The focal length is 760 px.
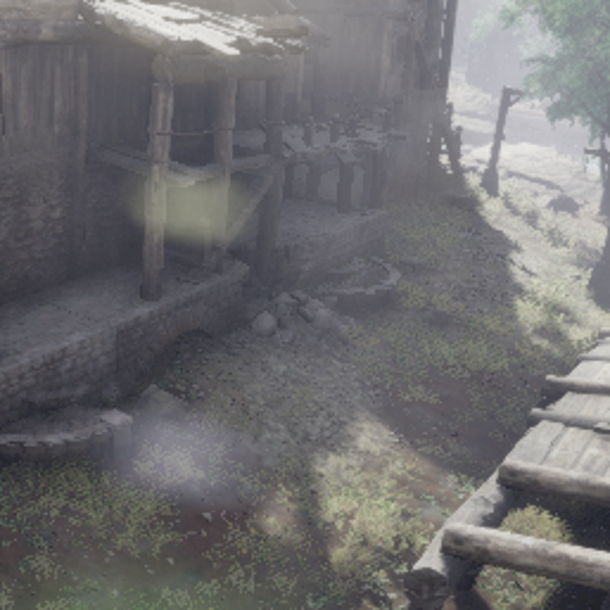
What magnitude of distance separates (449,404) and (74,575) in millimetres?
10172

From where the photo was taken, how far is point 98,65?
15.8 meters

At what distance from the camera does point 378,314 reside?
2123cm

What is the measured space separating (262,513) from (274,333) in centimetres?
624

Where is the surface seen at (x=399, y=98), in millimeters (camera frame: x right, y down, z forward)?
(3157, -7289, 27833)

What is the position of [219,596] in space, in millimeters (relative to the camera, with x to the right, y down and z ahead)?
(-1295, 4283, 11021)

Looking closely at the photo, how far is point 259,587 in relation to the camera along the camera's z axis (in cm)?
1143

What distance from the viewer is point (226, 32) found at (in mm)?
16076

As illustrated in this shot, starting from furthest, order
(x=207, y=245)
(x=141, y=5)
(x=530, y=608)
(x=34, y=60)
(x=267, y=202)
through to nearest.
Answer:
(x=267, y=202)
(x=207, y=245)
(x=141, y=5)
(x=34, y=60)
(x=530, y=608)

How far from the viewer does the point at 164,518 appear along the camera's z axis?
475 inches

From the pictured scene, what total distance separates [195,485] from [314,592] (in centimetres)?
270

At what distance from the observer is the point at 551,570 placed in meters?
9.45

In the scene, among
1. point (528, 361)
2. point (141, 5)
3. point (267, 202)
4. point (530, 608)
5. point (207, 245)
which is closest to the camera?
point (530, 608)

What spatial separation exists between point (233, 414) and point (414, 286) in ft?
30.6

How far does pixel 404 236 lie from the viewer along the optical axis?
27143mm

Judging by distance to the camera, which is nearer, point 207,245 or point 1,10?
point 1,10

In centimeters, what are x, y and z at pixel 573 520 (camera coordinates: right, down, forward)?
(491, 408, 1525)

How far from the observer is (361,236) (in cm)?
2296

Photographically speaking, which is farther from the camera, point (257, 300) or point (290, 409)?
point (257, 300)

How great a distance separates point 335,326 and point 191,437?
635 cm

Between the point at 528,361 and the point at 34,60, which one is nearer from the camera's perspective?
the point at 34,60

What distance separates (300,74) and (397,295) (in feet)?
24.3

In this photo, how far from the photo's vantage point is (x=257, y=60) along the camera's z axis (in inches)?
679
